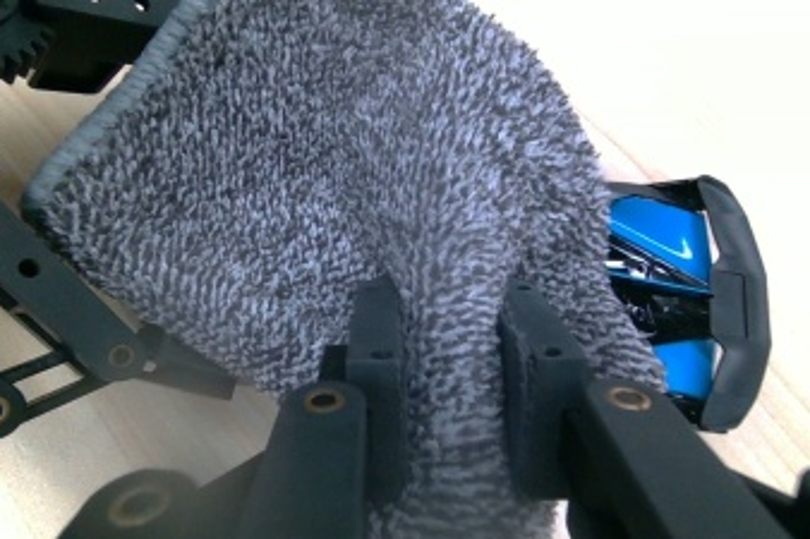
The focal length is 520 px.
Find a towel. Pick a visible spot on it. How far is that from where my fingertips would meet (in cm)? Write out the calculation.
Where the fingertips would meet: pixel (437, 327), depth ≈ 11.2 cm
Towel: pixel (346, 180), depth ≈ 10.5 cm
Forward = object depth − fingertip depth = 10.5 − 11.2 = -0.7 cm
Right of the fingertips ≈ -1.9 cm
Down from the fingertips ≈ -3.0 cm
Total distance = √(forward² + right² + down²) = √((-0.7)² + (-1.9)² + (-3.0)²) = 3.6 cm
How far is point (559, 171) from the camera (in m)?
0.102
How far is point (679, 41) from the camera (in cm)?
19.4
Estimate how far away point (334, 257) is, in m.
0.104
